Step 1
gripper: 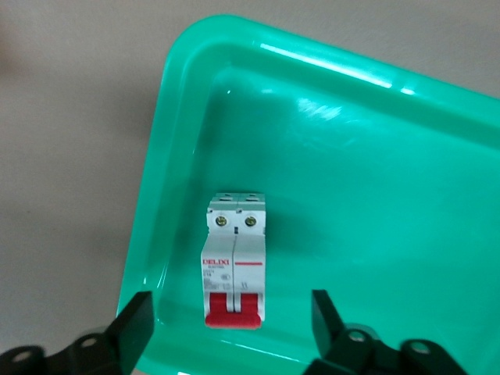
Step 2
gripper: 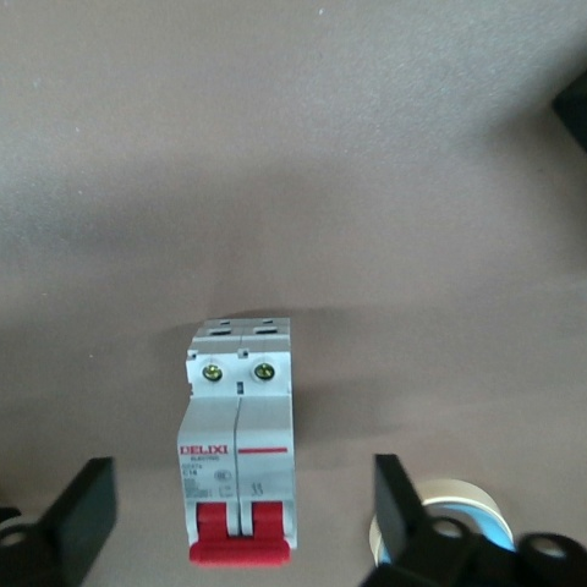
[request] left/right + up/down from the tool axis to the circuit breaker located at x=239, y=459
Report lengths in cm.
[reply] left 0.1, up 1.1
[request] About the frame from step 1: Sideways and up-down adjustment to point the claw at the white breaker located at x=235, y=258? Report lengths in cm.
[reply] right 0.2, up 2.1
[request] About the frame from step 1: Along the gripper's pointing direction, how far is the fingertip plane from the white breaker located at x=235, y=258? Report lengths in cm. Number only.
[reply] 0.6
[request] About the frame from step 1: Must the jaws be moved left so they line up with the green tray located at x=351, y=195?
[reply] no
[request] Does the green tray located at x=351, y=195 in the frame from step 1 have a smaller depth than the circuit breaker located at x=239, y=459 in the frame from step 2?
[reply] no
